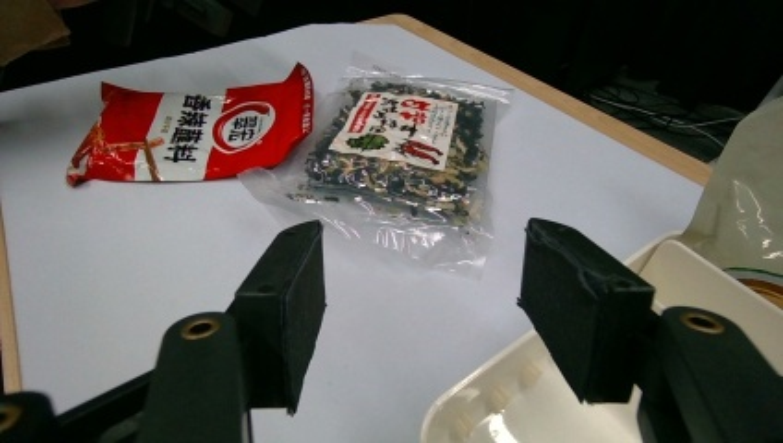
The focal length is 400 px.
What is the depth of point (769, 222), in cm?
21.2
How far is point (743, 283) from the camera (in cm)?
22.0
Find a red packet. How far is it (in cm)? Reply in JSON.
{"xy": [167, 135], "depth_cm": 37.9}
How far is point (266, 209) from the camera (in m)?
0.327
